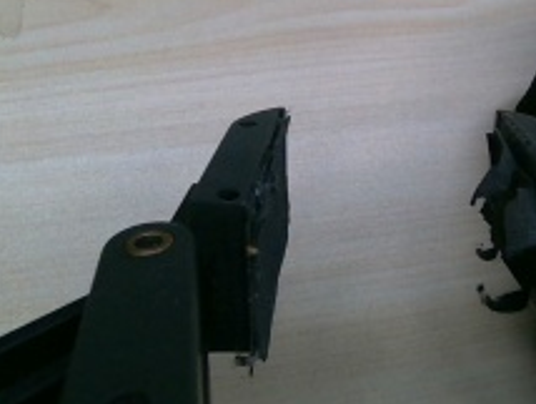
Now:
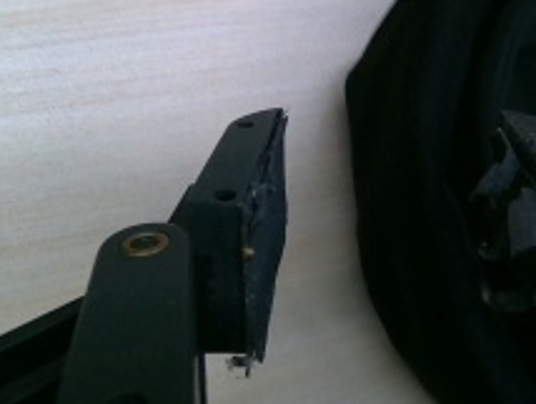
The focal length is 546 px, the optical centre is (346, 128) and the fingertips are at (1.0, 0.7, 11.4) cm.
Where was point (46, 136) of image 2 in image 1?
[189, 171]
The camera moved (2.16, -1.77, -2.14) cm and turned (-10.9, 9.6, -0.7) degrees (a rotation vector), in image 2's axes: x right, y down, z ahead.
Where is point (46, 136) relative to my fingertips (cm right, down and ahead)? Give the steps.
In image 1: (189, 171)
Lens distortion: small
Without the rotation = (189, 171) rotated by (10.9, -9.6, 0.7) degrees = (83, 63)
Shift in y = 63 − 136 = -73 px
Pixels from centre = 63 − 128 = -65 px
Depth = (focal length × move down − pixels from centre × move ahead) ÷ shift = (546 × (-1.77) − (-65) × (-2.14)) ÷ (-73) = (-966.42 − 139.1) ÷ (-73) = -1105.52 ÷ (-73) = 15.1 cm
Right of the camera = (x − centre x) × depth ÷ focal length = (46 − 346) × 15.1 ÷ 546 = -8.3 cm
Down from the camera = (y − centre y) × depth ÷ focal length = (136 − 128) × 15.1 ÷ 546 = 0.2 cm
From the fingertips = (right, down, depth) − fingertips = (-8.3, 0.2, 15.1) − (1.0, 0.7, 11.4) = (-9.3, -0.5, 3.7) cm
Between the fingers? no
